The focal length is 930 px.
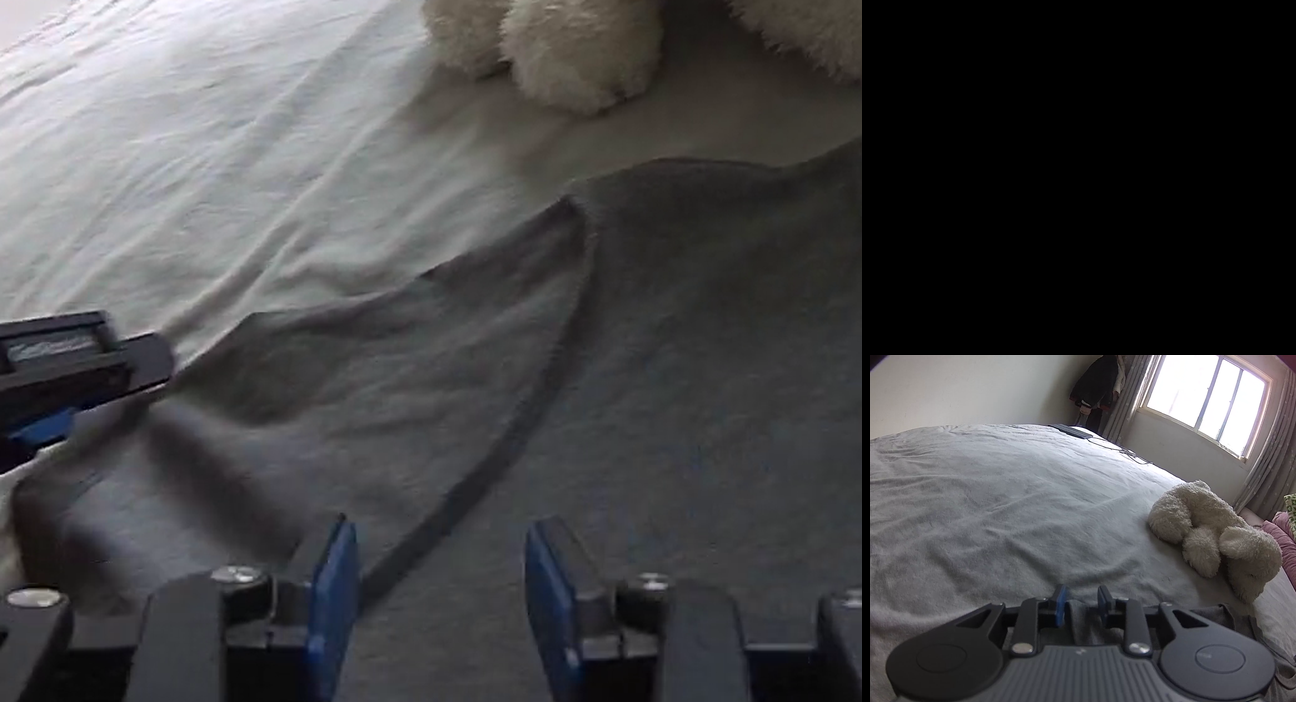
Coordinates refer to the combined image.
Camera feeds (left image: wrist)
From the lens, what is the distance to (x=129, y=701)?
71 millimetres

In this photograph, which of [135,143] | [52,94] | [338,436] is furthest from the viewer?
[52,94]

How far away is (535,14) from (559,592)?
293 millimetres

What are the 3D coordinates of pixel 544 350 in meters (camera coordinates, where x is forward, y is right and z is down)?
(0.272, 0.033, 0.000)

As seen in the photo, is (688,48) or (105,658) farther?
(688,48)

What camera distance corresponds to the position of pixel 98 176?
0.544 meters

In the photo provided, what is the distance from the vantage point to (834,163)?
28.3 centimetres

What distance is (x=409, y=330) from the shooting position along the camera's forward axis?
0.998 ft

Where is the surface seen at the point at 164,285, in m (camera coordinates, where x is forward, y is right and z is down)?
(0.387, -0.114, -0.027)

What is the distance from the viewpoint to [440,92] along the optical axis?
0.440m

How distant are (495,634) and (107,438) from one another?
17.4 centimetres

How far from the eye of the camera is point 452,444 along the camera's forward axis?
256 millimetres

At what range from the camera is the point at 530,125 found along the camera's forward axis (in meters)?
0.379

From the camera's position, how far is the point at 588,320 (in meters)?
0.276

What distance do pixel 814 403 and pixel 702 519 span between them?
0.044 m

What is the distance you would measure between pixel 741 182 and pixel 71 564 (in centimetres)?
24.9

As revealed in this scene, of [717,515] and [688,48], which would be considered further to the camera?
[688,48]

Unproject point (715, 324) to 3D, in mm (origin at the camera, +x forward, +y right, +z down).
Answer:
(255, 81, -7)

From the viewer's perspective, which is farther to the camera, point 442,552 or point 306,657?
point 442,552

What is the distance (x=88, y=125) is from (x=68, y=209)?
0.151 meters

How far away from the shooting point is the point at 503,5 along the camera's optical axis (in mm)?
387

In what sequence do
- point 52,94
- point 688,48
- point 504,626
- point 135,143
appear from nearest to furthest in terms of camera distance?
point 504,626, point 688,48, point 135,143, point 52,94

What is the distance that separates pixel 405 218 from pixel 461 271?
2.09 inches
